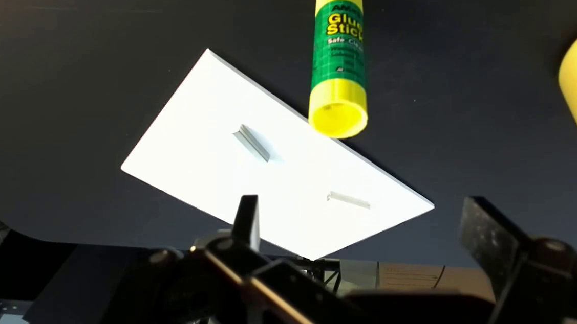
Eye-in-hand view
(1) How far does the camera sit from the white board at 193,134?
Solution: 14.9 inches
(2) The spot at pixel 463,84 to the white board at 193,134, how far?
Solution: 9.9 inches
(3) How far does the spot at pixel 308,147 sit from the spot at pixel 145,110?
Solution: 6.4 inches
(4) Is the camera more than 7 inches away from the spot at pixel 145,110? Answer yes or no.
Solution: yes
